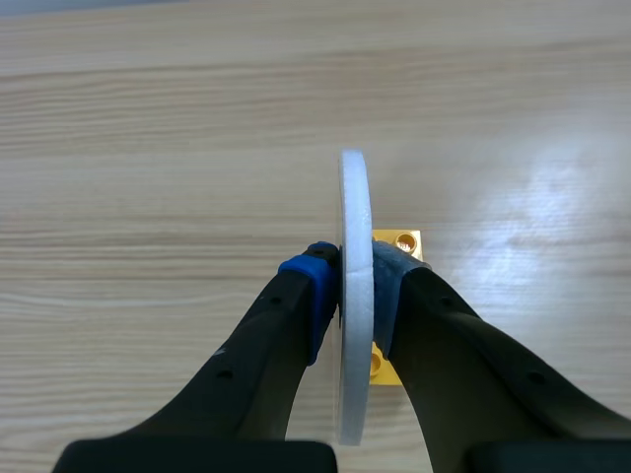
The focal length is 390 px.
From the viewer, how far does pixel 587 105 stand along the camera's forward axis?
225 millimetres

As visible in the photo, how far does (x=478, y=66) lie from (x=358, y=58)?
0.08 meters

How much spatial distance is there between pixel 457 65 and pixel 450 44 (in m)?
0.02

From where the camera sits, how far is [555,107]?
0.23m

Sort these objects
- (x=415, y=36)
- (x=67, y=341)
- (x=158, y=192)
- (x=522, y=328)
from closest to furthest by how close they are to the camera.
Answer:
1. (x=522, y=328)
2. (x=67, y=341)
3. (x=158, y=192)
4. (x=415, y=36)

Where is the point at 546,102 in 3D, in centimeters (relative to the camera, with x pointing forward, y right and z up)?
(23.0, 13.6, 8.5)

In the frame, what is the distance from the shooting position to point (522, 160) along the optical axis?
8.51 inches

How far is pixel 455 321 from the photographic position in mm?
103

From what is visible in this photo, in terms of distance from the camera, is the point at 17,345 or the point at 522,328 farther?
the point at 17,345

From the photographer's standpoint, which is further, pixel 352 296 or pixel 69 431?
pixel 69 431

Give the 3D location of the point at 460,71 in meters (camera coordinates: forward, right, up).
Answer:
(0.248, 0.092, 0.112)

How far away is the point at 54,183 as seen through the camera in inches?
10.10

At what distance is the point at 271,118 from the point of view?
0.25 metres

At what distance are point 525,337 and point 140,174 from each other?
0.786 ft

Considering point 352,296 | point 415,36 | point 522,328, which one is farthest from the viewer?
point 415,36

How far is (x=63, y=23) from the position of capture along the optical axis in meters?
0.33

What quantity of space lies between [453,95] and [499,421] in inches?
8.31

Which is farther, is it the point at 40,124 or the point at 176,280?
the point at 40,124

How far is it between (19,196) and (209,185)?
13.6cm

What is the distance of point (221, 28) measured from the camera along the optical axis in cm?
29.9

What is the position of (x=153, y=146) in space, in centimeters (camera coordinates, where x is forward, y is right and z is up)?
(25.7, -11.1, 6.6)

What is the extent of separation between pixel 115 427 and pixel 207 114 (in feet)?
0.64

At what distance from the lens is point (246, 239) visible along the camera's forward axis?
8.62 inches
